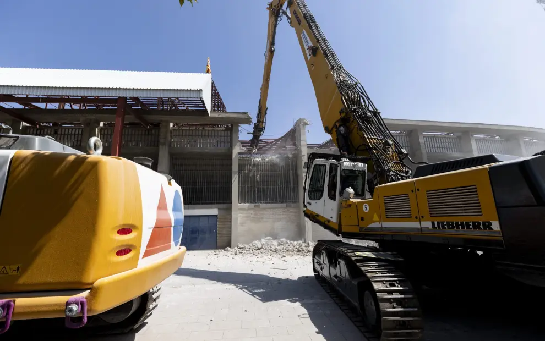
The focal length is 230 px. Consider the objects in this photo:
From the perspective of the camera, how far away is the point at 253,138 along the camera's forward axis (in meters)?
14.4

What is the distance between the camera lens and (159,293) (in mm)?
3633

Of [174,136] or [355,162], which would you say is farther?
[174,136]

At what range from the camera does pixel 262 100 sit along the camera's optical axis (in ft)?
41.1

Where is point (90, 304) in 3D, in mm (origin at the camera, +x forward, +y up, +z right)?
(1605, -926, -1252)

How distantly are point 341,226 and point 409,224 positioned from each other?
158 centimetres

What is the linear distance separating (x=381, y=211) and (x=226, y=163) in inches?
440

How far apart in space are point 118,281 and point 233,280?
4906 millimetres

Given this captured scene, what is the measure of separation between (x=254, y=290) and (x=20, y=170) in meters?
4.68

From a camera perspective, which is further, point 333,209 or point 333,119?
point 333,119

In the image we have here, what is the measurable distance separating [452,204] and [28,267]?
3761mm

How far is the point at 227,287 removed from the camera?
554cm

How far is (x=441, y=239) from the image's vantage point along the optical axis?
2.66 m

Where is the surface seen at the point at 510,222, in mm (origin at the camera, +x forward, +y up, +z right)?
(2055, -458, 2092)

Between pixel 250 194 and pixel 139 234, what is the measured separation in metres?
11.2

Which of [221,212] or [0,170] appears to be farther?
[221,212]

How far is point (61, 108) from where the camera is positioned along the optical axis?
41.5 feet

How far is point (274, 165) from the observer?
45.4 ft

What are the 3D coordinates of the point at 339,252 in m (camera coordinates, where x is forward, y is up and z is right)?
(3.99, -1.41, 1.15)

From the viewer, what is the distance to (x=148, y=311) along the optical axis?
3.25m

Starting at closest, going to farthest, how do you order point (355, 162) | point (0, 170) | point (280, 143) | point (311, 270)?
point (0, 170) → point (355, 162) → point (311, 270) → point (280, 143)

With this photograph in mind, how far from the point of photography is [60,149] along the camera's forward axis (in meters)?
2.41

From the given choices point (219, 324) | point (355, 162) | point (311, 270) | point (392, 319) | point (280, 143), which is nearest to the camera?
point (392, 319)
